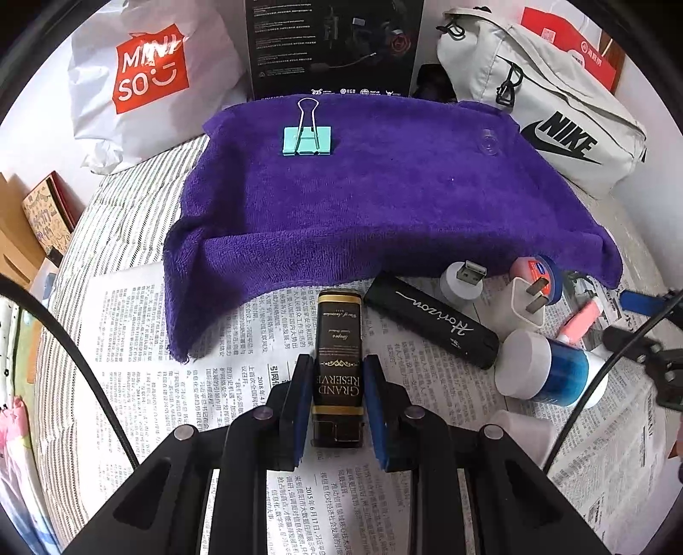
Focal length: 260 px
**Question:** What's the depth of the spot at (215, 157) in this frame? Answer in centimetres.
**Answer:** 16.0 cm

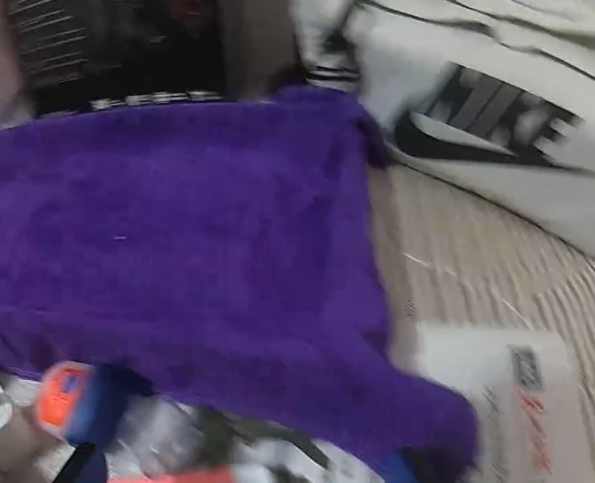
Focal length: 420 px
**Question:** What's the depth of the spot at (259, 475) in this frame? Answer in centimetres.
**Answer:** 12.2 cm

